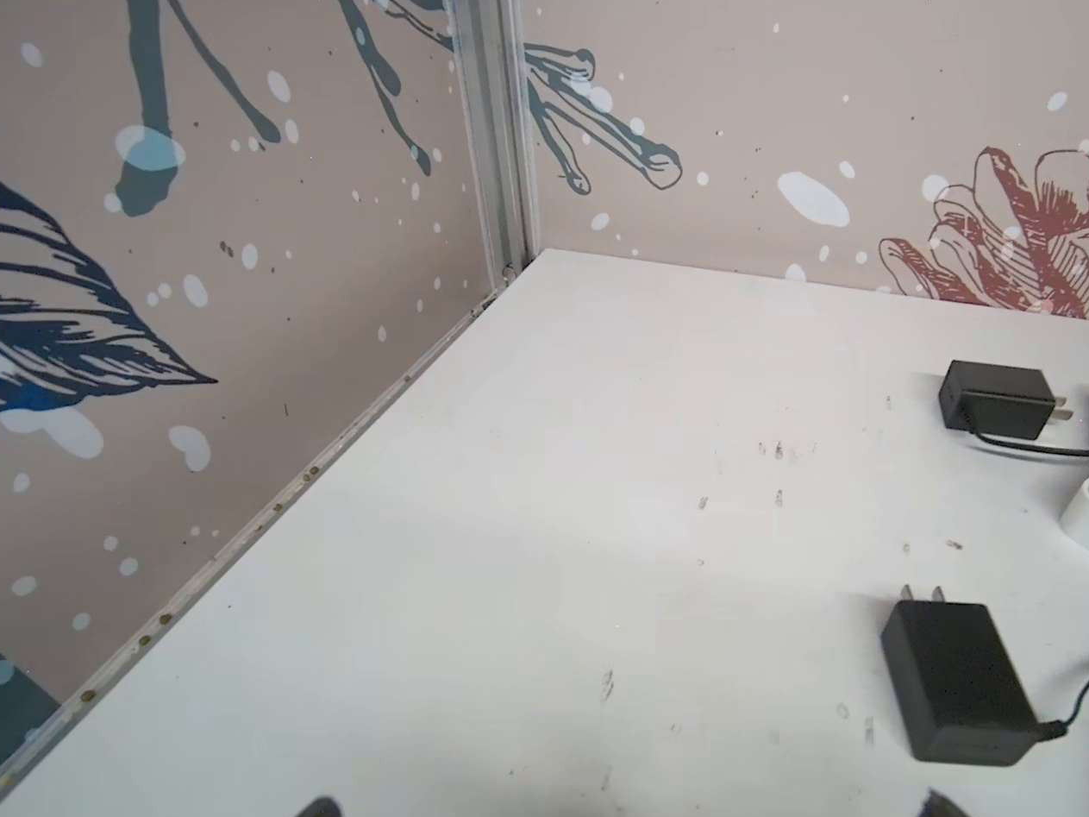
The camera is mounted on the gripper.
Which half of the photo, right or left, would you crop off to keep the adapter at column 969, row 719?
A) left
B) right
A
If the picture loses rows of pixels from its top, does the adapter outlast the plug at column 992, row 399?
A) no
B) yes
B
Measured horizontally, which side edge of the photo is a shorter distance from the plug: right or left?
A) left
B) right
B
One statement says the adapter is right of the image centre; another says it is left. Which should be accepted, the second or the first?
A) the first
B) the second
A
